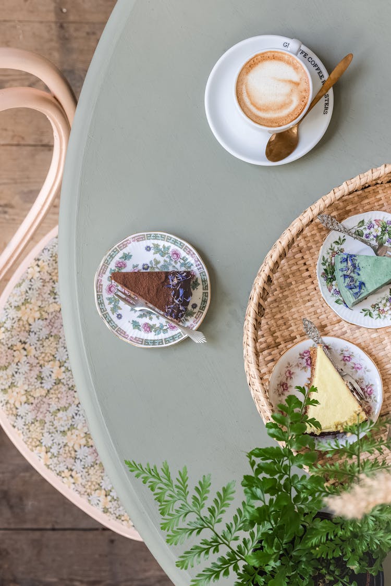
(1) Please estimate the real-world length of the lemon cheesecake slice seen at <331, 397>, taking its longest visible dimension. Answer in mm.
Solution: 101 mm
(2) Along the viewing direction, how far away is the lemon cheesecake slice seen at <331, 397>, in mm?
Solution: 890 mm
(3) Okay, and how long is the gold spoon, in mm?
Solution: 162 mm
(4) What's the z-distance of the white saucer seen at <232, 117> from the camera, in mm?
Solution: 947 mm
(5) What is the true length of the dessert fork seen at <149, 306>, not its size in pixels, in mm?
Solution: 124 mm
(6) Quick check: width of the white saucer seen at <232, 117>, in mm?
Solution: 157 mm
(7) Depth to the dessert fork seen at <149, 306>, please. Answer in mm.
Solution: 932 mm
